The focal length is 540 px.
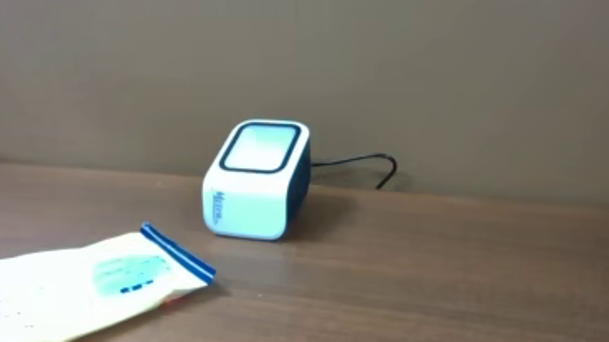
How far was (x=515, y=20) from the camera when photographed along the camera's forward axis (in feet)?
1.745

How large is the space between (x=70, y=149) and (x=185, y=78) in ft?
0.716

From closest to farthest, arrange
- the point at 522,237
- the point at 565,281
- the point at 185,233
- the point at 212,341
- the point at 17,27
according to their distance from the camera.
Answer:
the point at 212,341
the point at 565,281
the point at 522,237
the point at 185,233
the point at 17,27

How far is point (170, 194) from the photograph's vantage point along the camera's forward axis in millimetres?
649

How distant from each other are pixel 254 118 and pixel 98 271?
0.933ft

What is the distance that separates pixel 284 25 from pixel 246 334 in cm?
35.4

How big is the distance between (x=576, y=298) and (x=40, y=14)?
0.683 meters

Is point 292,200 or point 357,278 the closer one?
point 357,278

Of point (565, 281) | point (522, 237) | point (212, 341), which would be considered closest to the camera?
point (212, 341)

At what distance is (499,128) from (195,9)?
367 millimetres

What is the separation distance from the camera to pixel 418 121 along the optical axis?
600 mm

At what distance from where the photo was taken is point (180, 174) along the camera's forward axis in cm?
72.3

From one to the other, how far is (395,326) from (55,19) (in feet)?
1.859

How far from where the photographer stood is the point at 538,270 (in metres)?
0.451

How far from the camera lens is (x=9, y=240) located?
1.847 feet

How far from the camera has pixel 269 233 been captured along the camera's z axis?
524 mm

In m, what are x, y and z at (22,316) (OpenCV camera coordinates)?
(-0.200, 0.104, 0.388)

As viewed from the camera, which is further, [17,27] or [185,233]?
[17,27]

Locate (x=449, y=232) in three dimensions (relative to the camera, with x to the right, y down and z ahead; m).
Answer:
(0.146, 0.061, 0.525)

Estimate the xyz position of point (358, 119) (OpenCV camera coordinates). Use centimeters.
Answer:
(6.4, -5.8, 62.1)

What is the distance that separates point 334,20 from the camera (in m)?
0.589

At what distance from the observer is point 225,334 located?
0.397 m
